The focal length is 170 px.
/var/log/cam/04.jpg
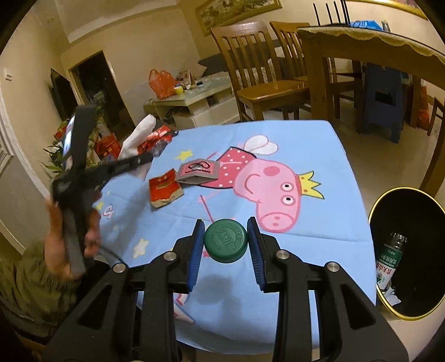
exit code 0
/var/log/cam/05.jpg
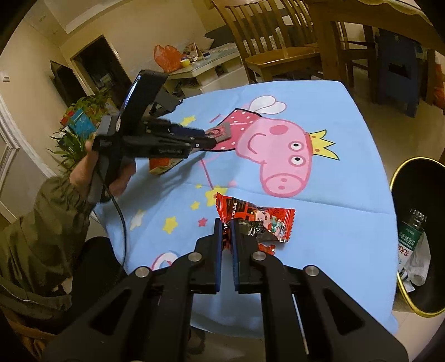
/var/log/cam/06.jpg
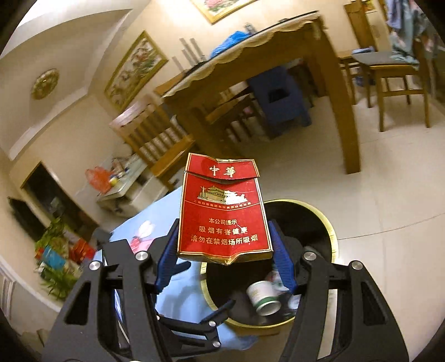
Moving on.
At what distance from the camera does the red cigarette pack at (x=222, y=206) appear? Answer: 12.4 centimetres.
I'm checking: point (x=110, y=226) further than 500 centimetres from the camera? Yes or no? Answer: no
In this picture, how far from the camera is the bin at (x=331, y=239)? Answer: That's 21.3 centimetres.
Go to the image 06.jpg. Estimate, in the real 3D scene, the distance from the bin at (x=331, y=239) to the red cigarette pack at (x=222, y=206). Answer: It's about 20.0 centimetres.
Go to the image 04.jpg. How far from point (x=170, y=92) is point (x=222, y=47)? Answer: It's about 107.6 centimetres.
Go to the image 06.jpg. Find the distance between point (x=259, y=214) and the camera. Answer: Point (x=259, y=214) sits about 11.8 centimetres away.
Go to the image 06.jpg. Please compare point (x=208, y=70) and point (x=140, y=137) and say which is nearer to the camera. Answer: Point (x=208, y=70) is nearer.
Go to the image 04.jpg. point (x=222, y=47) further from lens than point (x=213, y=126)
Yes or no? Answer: yes
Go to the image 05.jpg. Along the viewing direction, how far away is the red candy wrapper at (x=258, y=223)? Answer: That's 12.3 centimetres.
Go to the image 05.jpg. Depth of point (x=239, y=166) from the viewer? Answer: 21.8 centimetres or so.
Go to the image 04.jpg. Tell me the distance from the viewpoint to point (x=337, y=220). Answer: Maybe 18.0 centimetres.
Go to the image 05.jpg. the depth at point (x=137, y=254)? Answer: Its depth is about 18.3 centimetres.
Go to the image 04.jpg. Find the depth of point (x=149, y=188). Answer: Looks like 32.8 centimetres.
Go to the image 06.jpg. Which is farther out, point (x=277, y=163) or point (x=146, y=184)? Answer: Point (x=146, y=184), I'd say.
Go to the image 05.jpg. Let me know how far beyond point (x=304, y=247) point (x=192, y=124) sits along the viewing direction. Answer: My estimate is 24.0 centimetres.
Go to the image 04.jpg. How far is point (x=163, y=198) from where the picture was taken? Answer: Around 29.5 centimetres.
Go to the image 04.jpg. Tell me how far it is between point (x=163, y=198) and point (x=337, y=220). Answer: Estimated: 27.9 centimetres.
